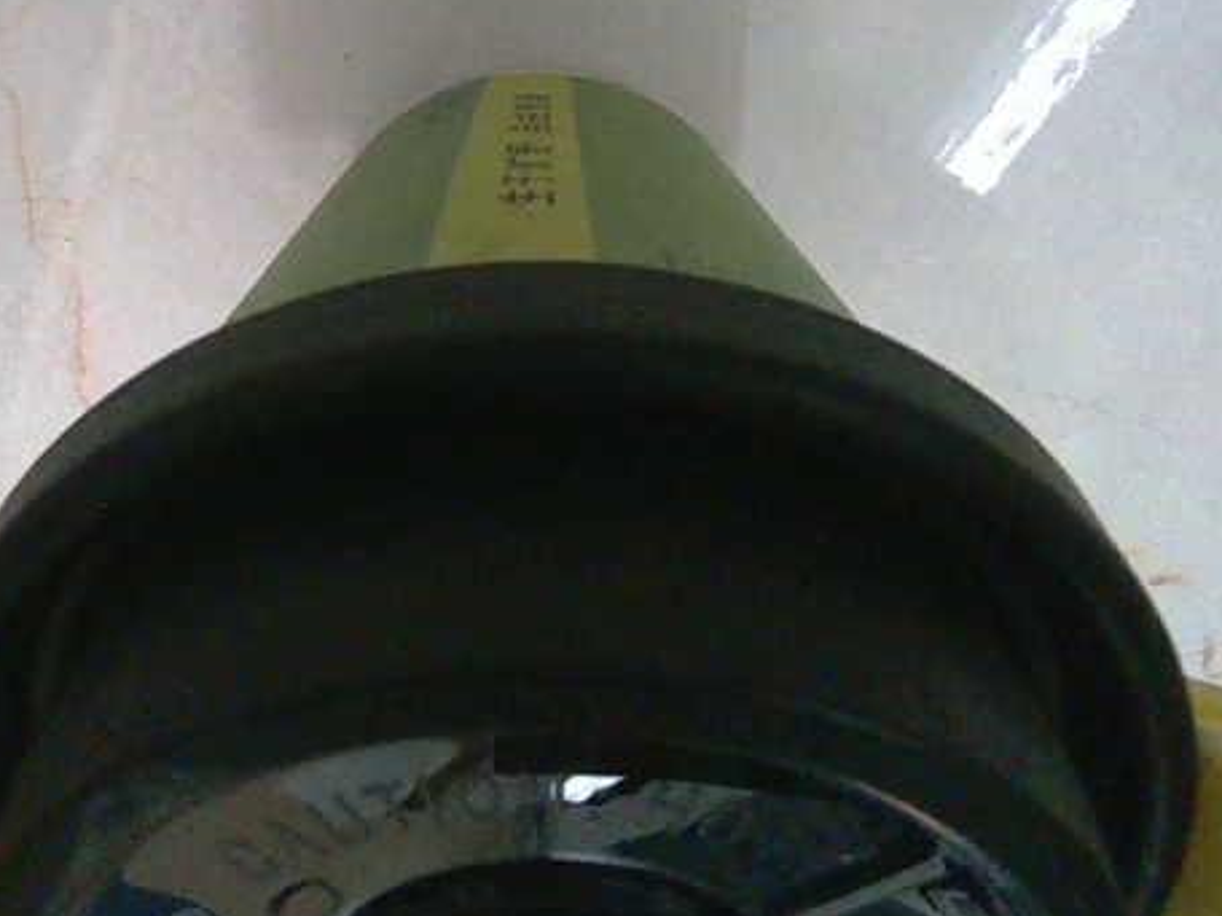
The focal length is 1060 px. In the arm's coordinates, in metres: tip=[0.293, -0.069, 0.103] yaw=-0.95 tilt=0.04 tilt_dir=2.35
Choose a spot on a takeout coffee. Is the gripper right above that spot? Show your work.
Takeout coffee: pixel (546, 218)
Spot straight below the gripper: (522, 284)
Gap right in the picture ≈ 0.002 m
Gap up in the picture ≈ 0.041 m
Picture right, in the arm's axes = (cos(yaw), sin(yaw)) = (cos(-0.95), sin(-0.95)) = (0.582, -0.813)
Picture up, in the arm's axes = (-sin(yaw), cos(yaw)) = (0.813, 0.582)
Move = gap right * picture right + gap up * picture up = 0.002 * (0.582, -0.813) + 0.041 * (0.813, 0.582) = (0.034, 0.022) m
New position = tip + move = (0.293, -0.069) + (0.034, 0.022) = (0.327, -0.047) m
Length of the move = sqrt(0.034^2 + 0.022^2) = 0.040 m
Lined up (within 0.02 m)? 0.040 >= 0.02, so no
